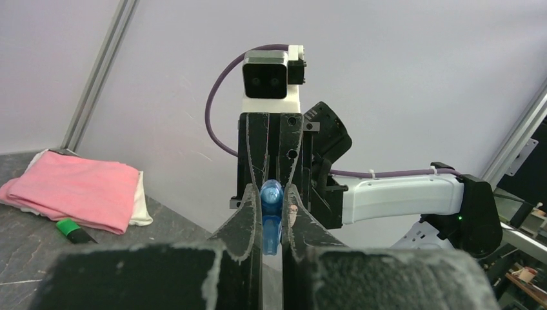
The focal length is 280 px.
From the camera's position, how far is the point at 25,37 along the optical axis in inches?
22.00

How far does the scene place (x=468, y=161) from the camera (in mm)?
687

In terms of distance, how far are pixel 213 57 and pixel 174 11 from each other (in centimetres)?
15.6

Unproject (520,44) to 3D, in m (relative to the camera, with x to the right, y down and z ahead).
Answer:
(0.557, -0.256, 0.636)

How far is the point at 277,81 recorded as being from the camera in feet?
0.870

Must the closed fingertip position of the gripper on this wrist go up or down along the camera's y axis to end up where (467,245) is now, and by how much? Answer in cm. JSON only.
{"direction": "down", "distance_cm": 11.0}

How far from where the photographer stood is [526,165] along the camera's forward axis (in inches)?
28.69

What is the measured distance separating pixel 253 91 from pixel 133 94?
2.068 feet

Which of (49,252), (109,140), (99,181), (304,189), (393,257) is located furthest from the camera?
(109,140)

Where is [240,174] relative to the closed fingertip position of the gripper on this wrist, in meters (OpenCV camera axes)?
(-0.034, 0.000, 0.125)

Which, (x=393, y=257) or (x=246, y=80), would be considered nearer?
(x=393, y=257)

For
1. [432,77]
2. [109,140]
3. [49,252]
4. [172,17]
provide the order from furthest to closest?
[109,140] > [172,17] > [432,77] > [49,252]

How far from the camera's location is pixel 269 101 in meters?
0.277

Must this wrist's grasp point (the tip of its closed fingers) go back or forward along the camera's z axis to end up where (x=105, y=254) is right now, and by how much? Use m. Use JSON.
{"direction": "back", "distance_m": 0.116}

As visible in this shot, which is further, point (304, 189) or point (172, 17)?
point (172, 17)

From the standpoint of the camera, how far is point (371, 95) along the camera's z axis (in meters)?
0.692

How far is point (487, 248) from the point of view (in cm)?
40.3

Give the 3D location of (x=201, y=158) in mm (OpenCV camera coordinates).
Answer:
(-210, 7, 769)

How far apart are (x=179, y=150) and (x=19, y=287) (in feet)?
1.469

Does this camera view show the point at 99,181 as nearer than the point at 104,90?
Yes

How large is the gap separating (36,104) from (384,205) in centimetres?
78.9

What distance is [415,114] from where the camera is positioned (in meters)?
0.685

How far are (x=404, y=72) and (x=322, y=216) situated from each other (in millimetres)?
501

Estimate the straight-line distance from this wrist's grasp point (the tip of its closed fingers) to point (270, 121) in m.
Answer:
0.121

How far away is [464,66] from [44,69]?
972 millimetres

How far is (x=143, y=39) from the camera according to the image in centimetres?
74.7

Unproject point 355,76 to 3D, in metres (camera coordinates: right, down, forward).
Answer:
(0.192, -0.197, 0.691)
